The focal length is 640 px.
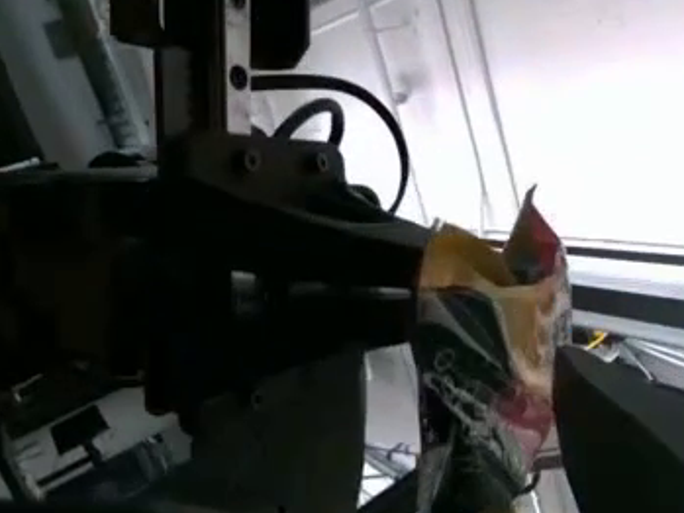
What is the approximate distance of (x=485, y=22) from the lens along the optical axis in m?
2.845

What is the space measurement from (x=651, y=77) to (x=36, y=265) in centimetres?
253.6

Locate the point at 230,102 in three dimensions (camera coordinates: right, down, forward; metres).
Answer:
(-0.029, -0.041, 0.172)

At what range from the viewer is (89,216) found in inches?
6.62

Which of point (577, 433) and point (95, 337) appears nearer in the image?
point (577, 433)

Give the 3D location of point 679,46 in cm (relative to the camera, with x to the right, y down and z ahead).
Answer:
(119.8, -75.1, 214.9)

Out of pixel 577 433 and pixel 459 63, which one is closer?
pixel 577 433

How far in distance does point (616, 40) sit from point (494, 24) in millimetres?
625

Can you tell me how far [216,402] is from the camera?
0.502 feet

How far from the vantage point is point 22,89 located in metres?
4.580

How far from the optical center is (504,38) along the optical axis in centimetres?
278.3

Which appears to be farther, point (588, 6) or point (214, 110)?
point (588, 6)

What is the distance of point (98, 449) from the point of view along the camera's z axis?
414.5 centimetres

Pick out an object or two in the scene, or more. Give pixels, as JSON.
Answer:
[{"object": "sachet", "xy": [483, 398]}]

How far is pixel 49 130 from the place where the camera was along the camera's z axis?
467.7 cm

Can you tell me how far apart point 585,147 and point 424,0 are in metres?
1.105

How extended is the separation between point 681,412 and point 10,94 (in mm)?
5128

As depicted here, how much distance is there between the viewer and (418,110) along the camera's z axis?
3.460m
